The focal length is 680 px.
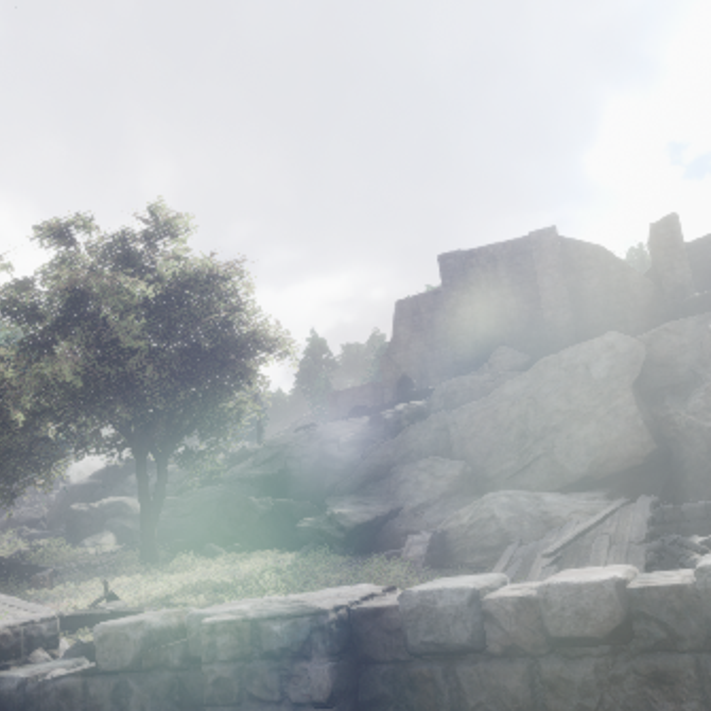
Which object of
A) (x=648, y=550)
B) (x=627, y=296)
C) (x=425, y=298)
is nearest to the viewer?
(x=648, y=550)

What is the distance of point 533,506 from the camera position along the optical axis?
18949 mm

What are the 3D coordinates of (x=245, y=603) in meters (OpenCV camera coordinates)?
(-1.01, 2.35, 6.48)

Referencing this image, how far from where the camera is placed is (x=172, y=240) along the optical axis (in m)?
27.2

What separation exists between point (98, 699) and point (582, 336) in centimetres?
2734

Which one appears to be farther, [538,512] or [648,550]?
[538,512]

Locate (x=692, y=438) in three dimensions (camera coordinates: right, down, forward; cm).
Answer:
(1078, 266, 2065)

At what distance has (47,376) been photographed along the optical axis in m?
22.8

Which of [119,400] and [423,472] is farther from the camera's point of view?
[423,472]

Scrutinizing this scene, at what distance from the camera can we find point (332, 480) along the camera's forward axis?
32.0 meters

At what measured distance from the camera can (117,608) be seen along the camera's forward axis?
13361mm

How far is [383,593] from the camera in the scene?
20.2ft

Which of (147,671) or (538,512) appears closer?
(147,671)

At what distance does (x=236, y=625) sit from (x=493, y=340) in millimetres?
27780

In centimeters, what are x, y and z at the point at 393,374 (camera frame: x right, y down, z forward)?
(313, 155, 5189)

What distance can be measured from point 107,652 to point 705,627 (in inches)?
215

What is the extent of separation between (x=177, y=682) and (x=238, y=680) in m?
1.06

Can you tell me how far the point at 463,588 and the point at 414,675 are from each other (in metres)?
0.82

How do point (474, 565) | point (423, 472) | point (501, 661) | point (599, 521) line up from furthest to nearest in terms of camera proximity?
1. point (423, 472)
2. point (474, 565)
3. point (599, 521)
4. point (501, 661)

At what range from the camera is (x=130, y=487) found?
47.1m

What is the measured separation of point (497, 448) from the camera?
1022 inches

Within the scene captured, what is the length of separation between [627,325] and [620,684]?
90.5 feet

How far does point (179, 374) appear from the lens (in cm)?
2628
